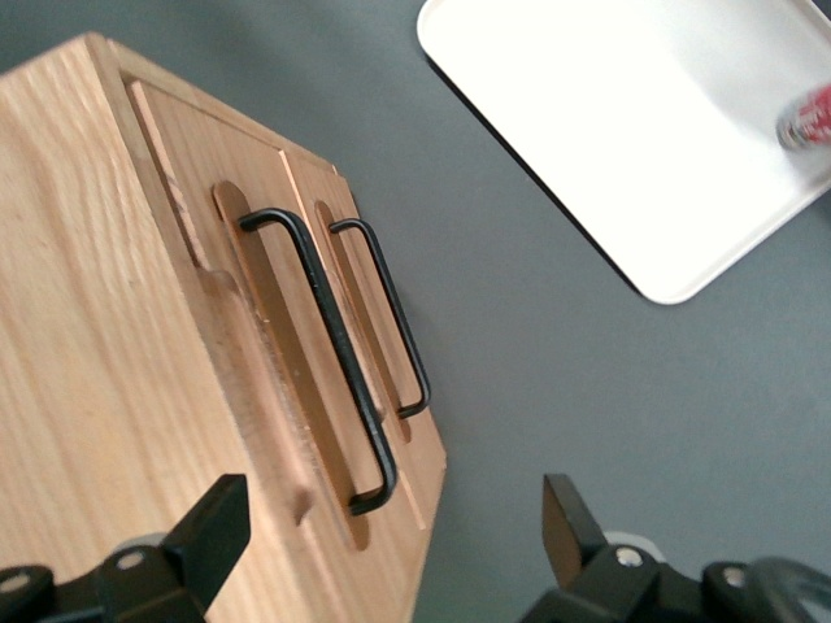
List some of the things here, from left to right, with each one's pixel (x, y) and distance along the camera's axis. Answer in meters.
wooden cabinet: [185, 306]; 0.205 m
white tray: [652, 122]; 0.477 m

